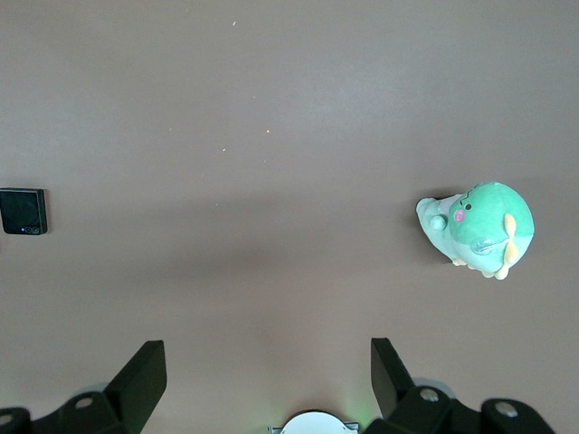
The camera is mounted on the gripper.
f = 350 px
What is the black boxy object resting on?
A plain greyish surface.
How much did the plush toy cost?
Can't tell from the photo.
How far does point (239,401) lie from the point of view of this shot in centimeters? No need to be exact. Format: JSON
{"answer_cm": 73}
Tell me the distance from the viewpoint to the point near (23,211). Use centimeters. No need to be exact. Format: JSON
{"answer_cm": 63}
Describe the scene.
A mint-green plush toy with a pink cheek lies on its side on a plain greyish surface, toward the right. A small black boxy object sits at the left edge. Black gripper fingers and part of a round white object show along the bottom.
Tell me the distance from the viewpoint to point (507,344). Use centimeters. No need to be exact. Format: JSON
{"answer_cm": 68}
